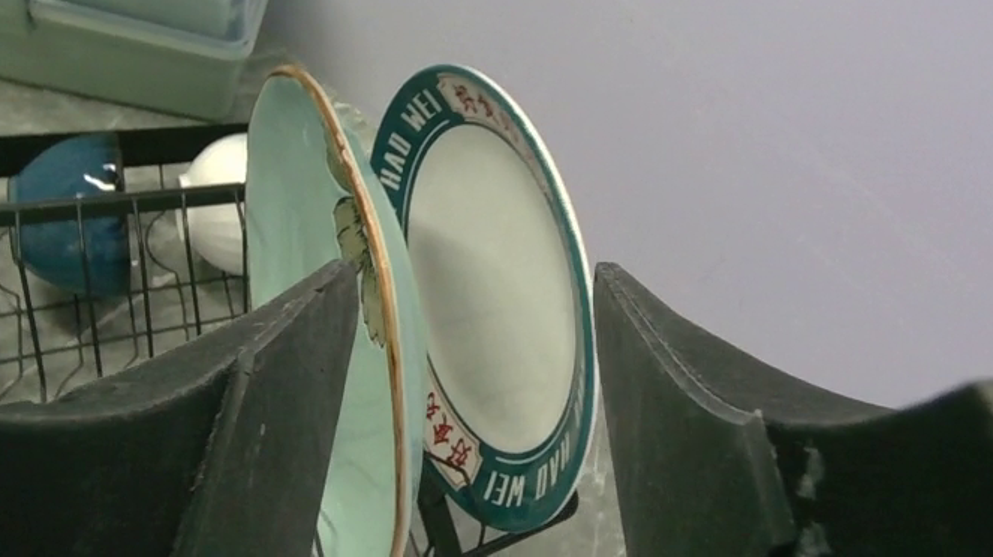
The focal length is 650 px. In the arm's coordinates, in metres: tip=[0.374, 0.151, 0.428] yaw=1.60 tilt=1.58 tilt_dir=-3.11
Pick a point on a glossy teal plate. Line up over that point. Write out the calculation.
Glossy teal plate: at (303, 205)
Spot straight below the gripper: (416, 364)
Error right in the picture ≈ -0.040 m
Error up in the picture ≈ 0.107 m
Picture right, in the arm's axes = (cos(yaw), sin(yaw)) = (cos(1.60), sin(1.60)) = (-0.029, 1.000)
Picture up, in the arm's axes = (-sin(yaw), cos(yaw)) = (-1.000, -0.029)
Move = error right · picture right + error up · picture up = -0.040 · (-0.029, 1.000) + 0.107 · (-1.000, -0.029) = (-0.106, -0.043) m
New position = tip + move = (0.374, 0.151) + (-0.106, -0.043) = (0.268, 0.108) m
Length of the move = √((-0.106)² + (-0.043)²) = 0.114 m
Lined up already (within 0.02 m)? 0.114 ≥ 0.02, so no
